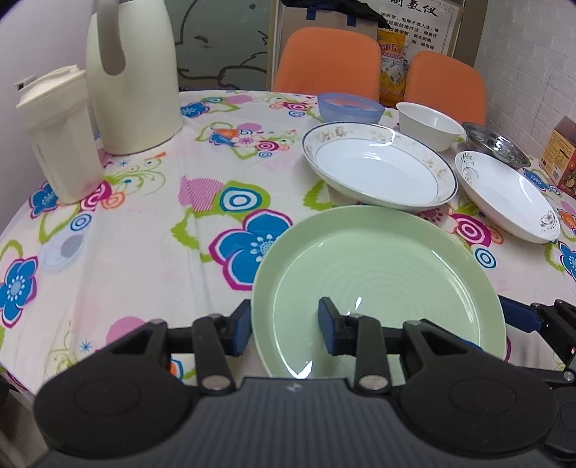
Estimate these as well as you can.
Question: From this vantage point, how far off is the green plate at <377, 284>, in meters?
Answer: 0.182 m

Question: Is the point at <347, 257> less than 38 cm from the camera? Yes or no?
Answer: Yes

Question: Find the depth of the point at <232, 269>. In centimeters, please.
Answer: 19.0 cm

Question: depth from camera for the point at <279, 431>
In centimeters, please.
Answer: 4.4 cm

